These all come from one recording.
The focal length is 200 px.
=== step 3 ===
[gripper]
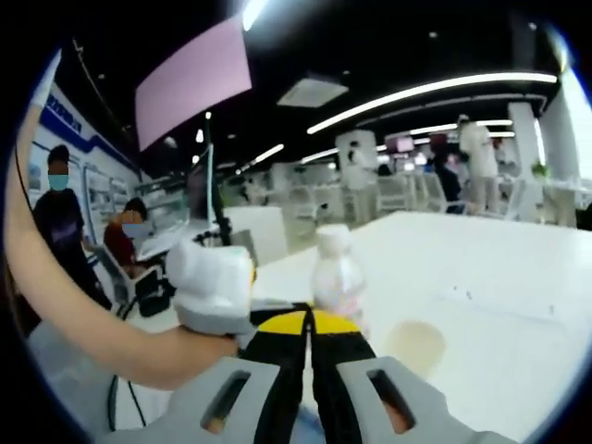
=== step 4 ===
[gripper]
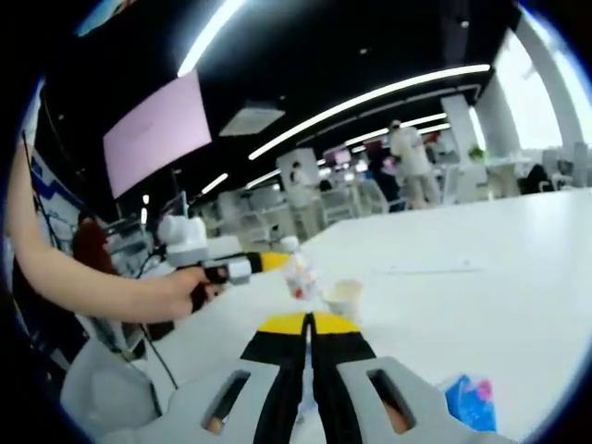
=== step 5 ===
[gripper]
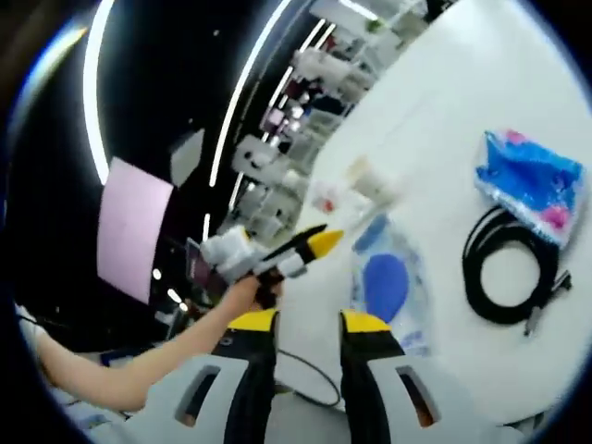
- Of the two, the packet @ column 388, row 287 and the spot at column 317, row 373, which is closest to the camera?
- the packet @ column 388, row 287
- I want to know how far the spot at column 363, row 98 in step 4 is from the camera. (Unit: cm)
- 328.2 centimetres
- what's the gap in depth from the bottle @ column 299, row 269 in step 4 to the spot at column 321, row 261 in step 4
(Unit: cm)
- 34.1 centimetres
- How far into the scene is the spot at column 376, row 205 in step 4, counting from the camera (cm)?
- 244.7 centimetres
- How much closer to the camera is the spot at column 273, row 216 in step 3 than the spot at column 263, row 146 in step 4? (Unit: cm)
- 298.4 centimetres
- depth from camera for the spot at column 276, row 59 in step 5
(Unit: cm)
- 364.0 centimetres
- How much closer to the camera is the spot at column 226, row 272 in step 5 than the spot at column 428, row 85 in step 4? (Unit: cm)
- 293.3 centimetres
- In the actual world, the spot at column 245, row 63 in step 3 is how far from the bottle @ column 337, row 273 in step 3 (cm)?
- 57.5 centimetres
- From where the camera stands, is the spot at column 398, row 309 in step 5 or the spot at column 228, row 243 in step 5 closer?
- the spot at column 398, row 309 in step 5
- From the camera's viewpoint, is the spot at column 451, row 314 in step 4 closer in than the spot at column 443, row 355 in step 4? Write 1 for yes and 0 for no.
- 0
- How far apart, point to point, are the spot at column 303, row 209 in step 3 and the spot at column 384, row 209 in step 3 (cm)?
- 136.7 centimetres
